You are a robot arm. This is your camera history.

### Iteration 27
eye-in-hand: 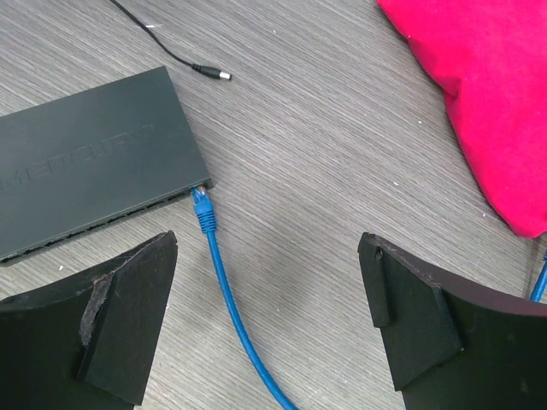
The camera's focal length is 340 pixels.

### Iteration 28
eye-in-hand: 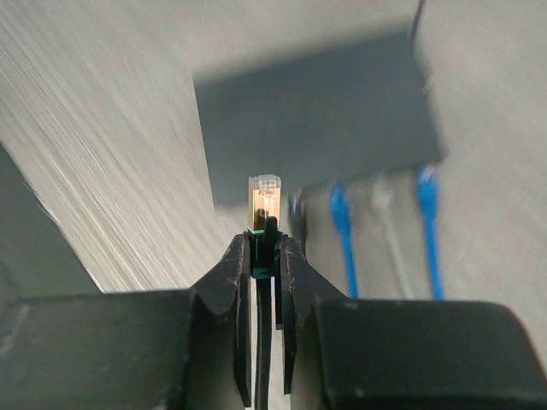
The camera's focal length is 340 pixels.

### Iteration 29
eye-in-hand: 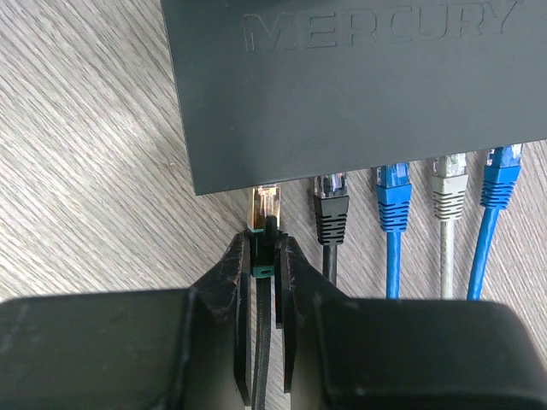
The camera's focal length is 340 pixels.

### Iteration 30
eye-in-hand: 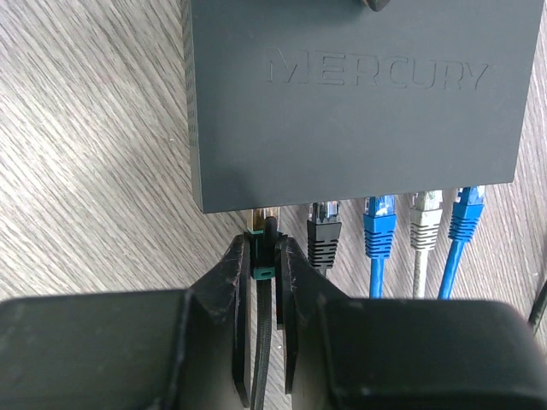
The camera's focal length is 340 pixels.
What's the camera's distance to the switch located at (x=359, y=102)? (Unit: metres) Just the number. 0.126
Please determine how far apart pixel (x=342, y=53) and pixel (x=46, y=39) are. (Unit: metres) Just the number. 0.102
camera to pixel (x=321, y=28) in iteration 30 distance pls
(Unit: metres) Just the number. 0.115
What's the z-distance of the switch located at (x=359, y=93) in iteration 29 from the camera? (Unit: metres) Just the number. 0.119
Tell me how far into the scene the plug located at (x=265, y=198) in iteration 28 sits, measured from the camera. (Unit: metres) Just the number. 0.139
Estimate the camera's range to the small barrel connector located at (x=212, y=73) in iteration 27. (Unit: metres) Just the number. 0.285
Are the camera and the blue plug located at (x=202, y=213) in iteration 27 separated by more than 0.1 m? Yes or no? Yes
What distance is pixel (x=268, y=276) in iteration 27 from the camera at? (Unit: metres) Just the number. 0.251
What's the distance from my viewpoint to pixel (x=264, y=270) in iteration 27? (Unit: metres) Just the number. 0.252
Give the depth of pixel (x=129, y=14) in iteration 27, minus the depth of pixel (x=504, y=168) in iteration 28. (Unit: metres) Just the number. 0.062
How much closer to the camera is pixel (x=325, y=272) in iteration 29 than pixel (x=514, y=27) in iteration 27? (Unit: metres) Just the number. 0.131
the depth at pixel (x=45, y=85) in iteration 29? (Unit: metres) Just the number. 0.118
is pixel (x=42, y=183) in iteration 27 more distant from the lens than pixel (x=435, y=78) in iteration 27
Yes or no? No
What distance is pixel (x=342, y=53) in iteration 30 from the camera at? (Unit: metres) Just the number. 0.120
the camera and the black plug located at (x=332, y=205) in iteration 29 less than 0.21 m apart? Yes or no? Yes
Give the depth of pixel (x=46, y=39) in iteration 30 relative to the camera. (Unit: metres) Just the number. 0.112
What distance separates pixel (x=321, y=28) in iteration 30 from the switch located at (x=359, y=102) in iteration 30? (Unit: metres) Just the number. 0.030
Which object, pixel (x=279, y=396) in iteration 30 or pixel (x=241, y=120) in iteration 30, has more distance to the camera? pixel (x=279, y=396) in iteration 30
